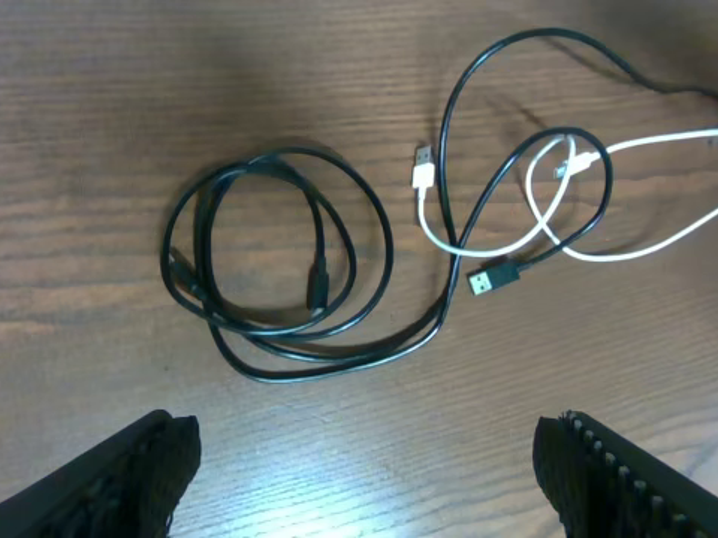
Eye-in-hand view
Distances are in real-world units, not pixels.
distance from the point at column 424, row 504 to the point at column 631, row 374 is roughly 0.174 meters
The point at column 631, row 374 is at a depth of 0.336 meters.
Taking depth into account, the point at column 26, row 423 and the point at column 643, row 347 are 0.384 meters apart.
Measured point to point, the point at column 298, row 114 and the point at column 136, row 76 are 0.094 meters apart.
